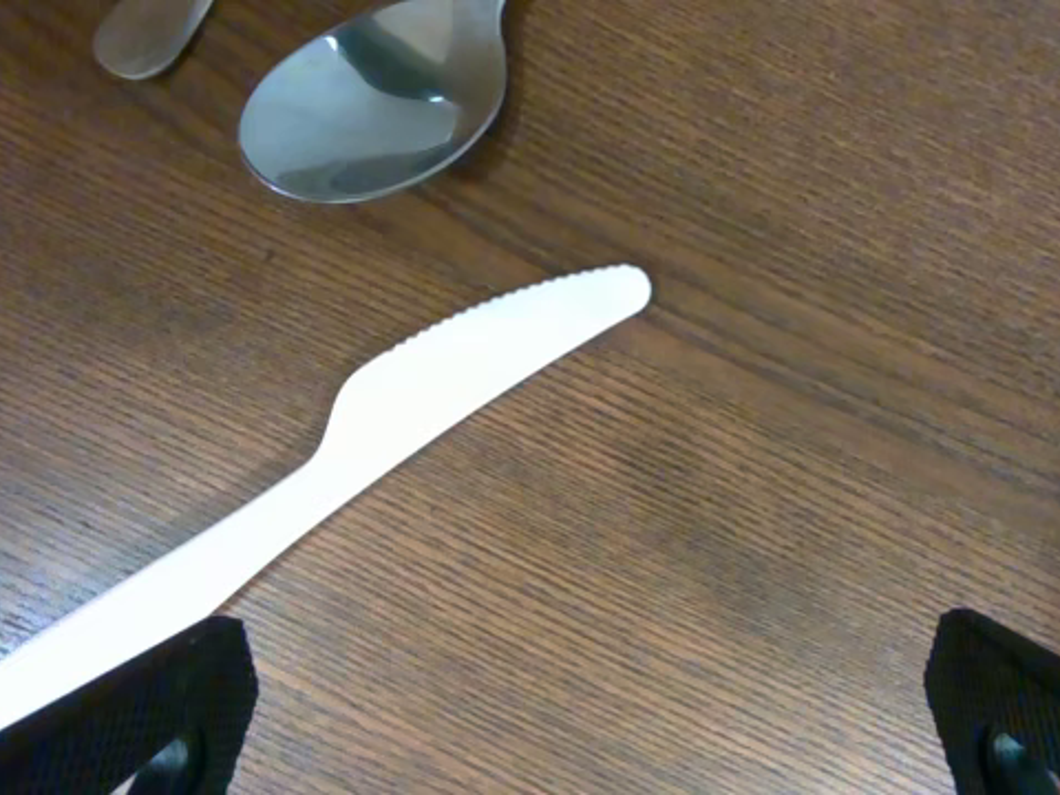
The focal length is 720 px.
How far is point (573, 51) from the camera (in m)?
0.17
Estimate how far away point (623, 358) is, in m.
0.16
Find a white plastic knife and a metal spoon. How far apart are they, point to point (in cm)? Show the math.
White plastic knife: at (440, 376), depth ≈ 16.0 cm
Metal spoon: at (369, 109), depth ≈ 15.0 cm
Difference in the image plane ≈ 5.7 cm
Depth difference = 16.0 - 15.0 = 1.0 cm
Straight-line distance = sqrt(difference in the image plane^2 + depth difference^2) = sqrt(5.7^2 + 1.0^2) = 5.8 cm
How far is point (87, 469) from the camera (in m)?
0.16
